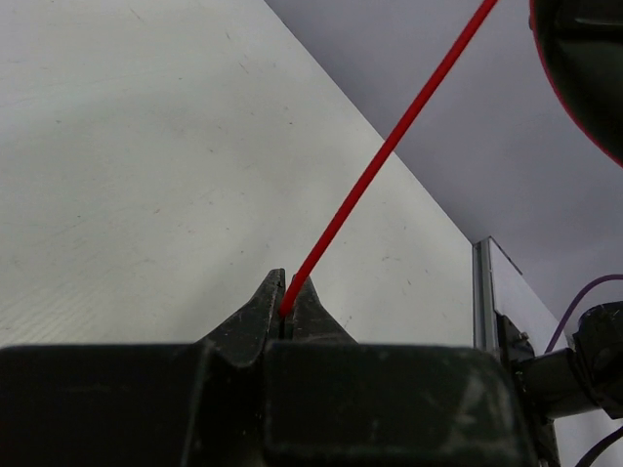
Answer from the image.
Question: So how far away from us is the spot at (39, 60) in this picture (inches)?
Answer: Its depth is about 8.3 inches.

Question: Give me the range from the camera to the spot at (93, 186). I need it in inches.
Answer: The depth is 7.6 inches.

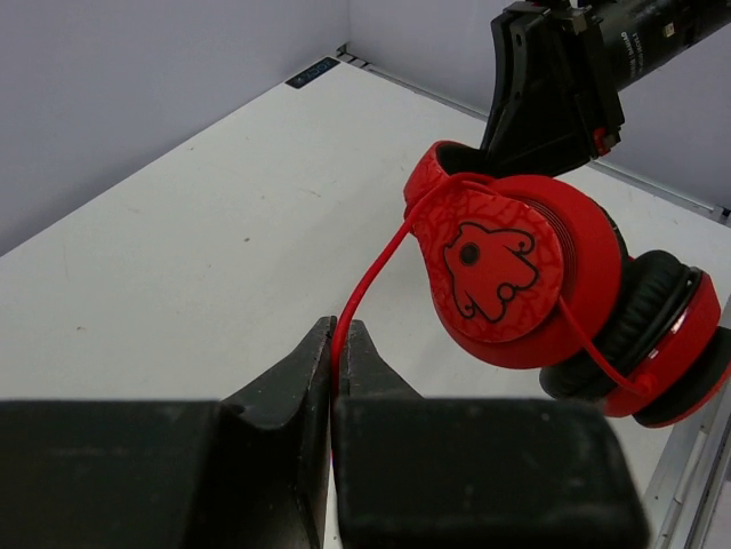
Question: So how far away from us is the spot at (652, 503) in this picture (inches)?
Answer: Its depth is about 14.8 inches.

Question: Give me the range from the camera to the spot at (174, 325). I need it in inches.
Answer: The depth is 19.0 inches.

